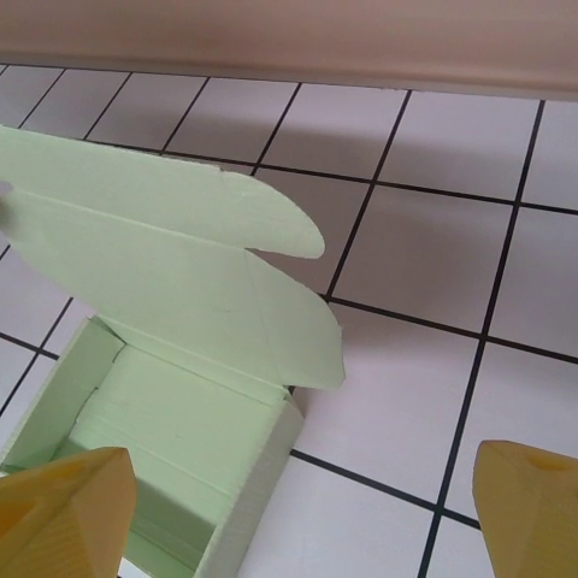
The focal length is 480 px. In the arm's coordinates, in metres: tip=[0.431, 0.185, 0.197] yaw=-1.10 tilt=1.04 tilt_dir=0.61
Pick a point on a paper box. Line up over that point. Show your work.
Paper box: at (201, 334)
Going straight down, the gripper lands at: (381, 542)
Gap right in the picture ≈ -0.081 m
Gap up in the picture ≈ 0.099 m
Picture right, in the arm's axes = (cos(yaw), sin(yaw)) = (cos(-1.10), sin(-1.10)) = (0.454, -0.891)
Picture up, in the arm's axes = (-sin(yaw), cos(yaw)) = (0.891, 0.454)
Move = gap right × picture right + gap up × picture up = -0.081 × (0.454, -0.891) + 0.099 × (0.891, 0.454) = (0.051, 0.117) m
Goal = tip + move = (0.431, 0.185) + (0.051, 0.117) = (0.482, 0.302) m
Length of the move = √(0.051² + 0.117²) = 0.128 m
Lined up to begin with (within 0.02 m)? 0.128 ≥ 0.02, so no
